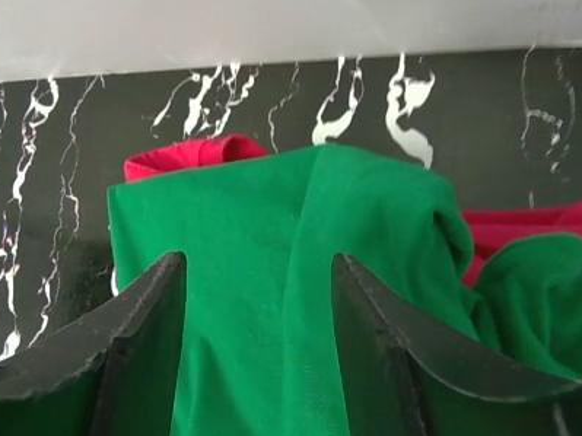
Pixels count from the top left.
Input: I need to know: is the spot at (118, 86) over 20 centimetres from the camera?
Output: yes
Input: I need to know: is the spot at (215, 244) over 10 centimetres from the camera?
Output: yes
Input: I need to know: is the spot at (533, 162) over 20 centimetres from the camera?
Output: yes
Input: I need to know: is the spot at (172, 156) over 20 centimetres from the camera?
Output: yes
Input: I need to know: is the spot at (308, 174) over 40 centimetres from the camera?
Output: no
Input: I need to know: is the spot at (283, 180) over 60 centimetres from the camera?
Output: no
